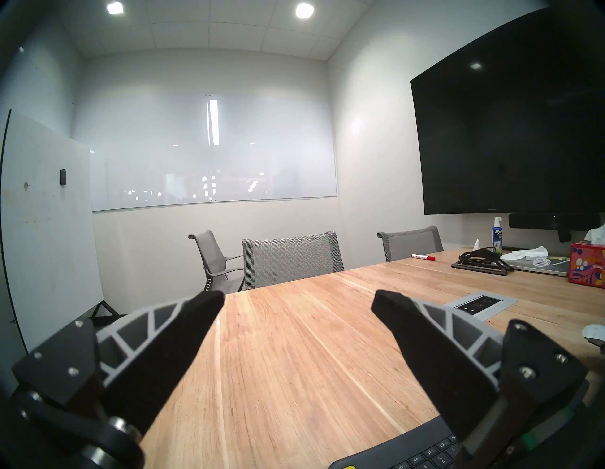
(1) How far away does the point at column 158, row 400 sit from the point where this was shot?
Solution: 0.2 feet
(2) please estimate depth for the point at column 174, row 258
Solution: 7.8 feet
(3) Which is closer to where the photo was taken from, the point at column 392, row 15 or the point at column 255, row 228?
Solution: the point at column 392, row 15
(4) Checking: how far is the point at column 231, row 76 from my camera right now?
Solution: 8.1 feet
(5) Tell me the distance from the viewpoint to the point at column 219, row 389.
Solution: 1.1 feet
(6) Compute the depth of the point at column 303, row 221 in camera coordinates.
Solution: 9.2 feet
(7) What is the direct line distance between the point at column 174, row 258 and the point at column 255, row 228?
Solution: 3.1 feet
